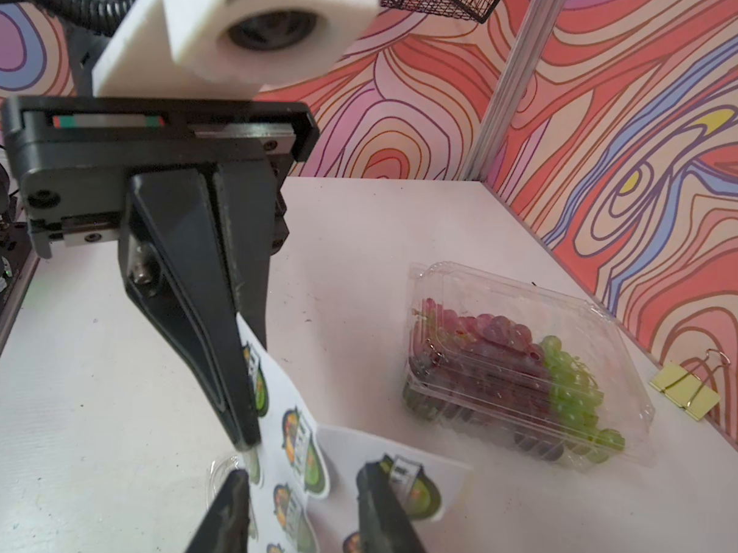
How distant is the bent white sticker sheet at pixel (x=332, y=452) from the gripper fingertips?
0.009 m.
